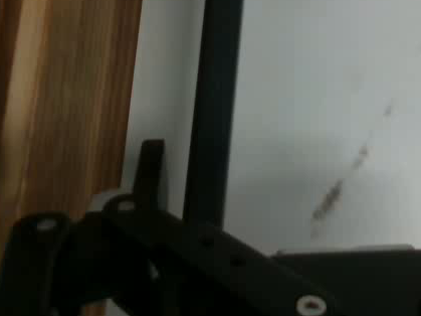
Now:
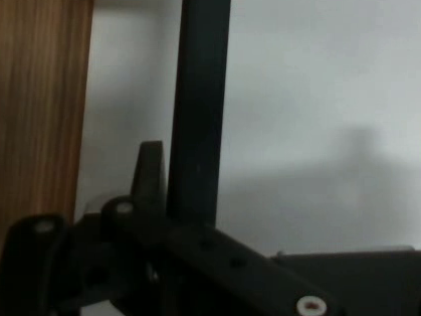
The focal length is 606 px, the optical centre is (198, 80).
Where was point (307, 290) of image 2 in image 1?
on the gripper
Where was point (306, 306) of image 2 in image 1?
on the gripper
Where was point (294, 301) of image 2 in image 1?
on the gripper
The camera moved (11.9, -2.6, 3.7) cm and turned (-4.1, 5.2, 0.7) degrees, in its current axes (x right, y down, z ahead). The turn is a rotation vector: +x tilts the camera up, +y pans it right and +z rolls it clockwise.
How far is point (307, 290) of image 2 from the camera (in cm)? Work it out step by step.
Match in image 1: it moves with the camera, so can't triangulate
Depth by eye: about 9.7 cm
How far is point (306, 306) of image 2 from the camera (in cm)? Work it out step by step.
Match in image 1: it moves with the camera, so can't triangulate
Depth by eye: about 9.5 cm
